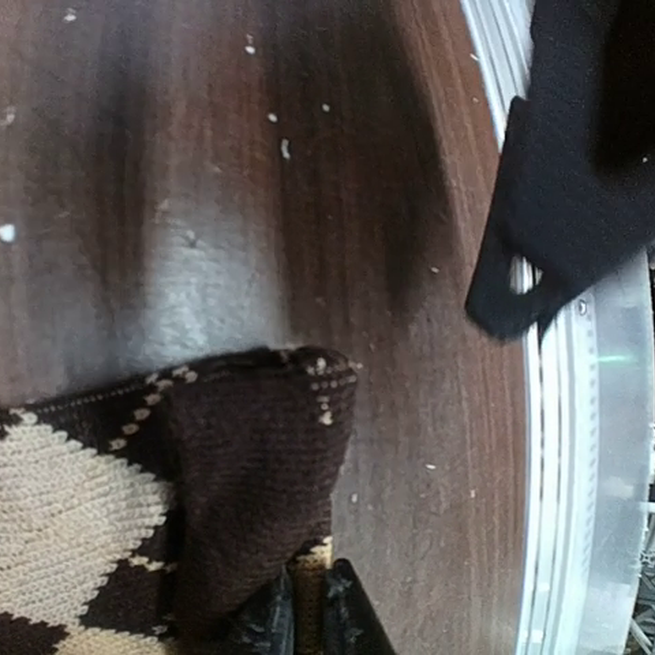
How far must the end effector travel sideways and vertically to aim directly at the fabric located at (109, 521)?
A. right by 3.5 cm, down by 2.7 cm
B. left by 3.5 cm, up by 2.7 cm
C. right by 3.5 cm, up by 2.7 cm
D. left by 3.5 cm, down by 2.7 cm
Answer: B
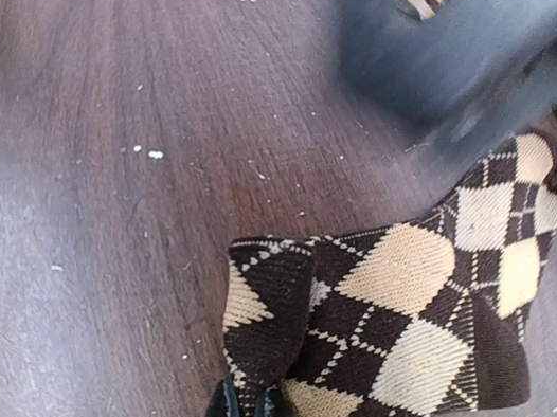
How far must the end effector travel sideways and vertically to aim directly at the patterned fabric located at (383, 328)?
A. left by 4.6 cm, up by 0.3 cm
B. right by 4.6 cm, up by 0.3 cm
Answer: B
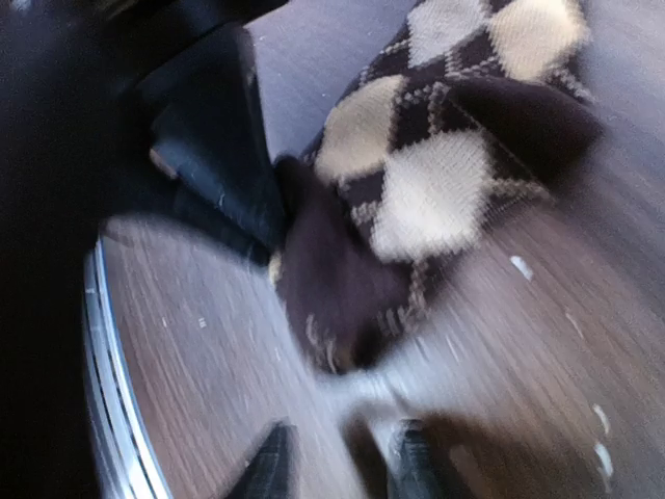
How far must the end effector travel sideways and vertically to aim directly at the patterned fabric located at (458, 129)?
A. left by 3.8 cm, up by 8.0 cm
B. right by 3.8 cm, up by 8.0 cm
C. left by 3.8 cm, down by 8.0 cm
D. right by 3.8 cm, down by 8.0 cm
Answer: B
